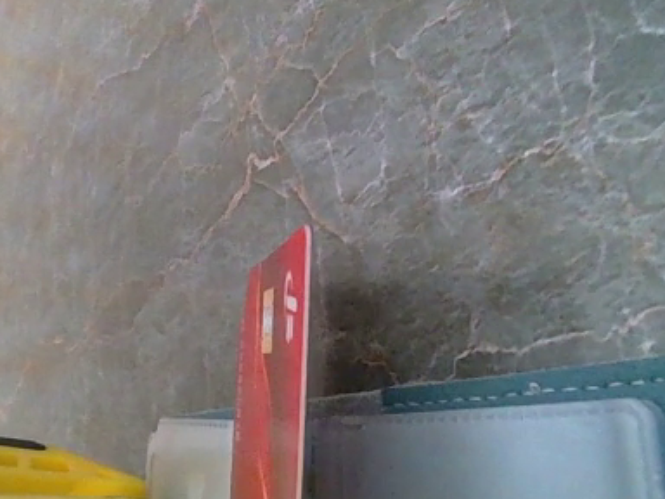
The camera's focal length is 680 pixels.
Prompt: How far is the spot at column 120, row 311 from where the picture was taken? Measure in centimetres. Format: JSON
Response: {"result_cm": 22.6}

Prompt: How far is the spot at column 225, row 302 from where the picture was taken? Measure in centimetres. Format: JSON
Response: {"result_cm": 16.7}

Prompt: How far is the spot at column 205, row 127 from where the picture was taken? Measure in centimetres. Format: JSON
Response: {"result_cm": 18.8}

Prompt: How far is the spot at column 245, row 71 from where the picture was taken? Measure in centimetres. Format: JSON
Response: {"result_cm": 17.4}

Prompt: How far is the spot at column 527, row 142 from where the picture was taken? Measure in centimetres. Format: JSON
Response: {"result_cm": 10.0}

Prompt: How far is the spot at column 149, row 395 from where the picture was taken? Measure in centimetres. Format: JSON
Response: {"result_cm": 19.9}

